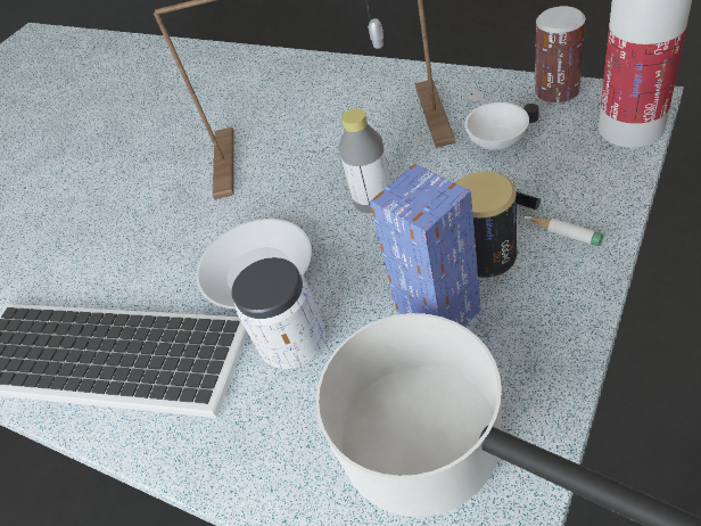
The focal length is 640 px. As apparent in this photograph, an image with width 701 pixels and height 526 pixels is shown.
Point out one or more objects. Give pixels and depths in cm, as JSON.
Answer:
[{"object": "bowl", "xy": [496, 125], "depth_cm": 94.1}, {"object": "jar", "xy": [279, 312], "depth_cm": 66.5}, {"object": "box", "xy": [429, 245], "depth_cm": 59.2}, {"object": "can", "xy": [493, 221], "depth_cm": 69.2}]

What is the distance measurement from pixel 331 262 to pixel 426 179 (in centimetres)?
24.9

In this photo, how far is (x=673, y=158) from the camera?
1.727 meters

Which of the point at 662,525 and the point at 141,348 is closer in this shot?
the point at 662,525

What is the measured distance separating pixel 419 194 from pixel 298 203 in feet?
1.132

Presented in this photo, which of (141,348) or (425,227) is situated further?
(141,348)

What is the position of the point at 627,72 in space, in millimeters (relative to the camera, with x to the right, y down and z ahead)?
(343, -236, 786)

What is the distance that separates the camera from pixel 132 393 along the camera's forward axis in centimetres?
74.2

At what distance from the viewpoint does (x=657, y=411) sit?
127.7 centimetres

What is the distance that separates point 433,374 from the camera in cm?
69.1

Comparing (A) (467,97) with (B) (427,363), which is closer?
(B) (427,363)

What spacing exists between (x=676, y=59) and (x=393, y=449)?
0.578 m

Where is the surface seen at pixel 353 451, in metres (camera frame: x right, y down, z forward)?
(0.003, 0.192, 0.652)

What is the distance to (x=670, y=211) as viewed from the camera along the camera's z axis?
1609mm

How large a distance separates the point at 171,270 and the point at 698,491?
1.019 m

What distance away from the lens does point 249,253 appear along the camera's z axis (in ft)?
2.860

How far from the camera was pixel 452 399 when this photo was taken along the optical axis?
2.188 feet

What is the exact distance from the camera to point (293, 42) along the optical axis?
2.546m
